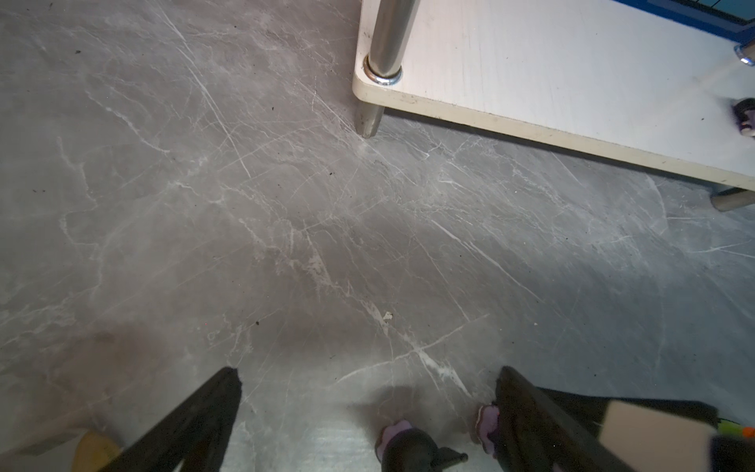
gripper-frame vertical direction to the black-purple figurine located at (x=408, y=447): down
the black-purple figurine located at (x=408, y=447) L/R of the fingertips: right
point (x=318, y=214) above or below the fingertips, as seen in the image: above
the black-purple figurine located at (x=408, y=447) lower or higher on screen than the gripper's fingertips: lower
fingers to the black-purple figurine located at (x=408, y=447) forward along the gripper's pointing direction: 2.1cm
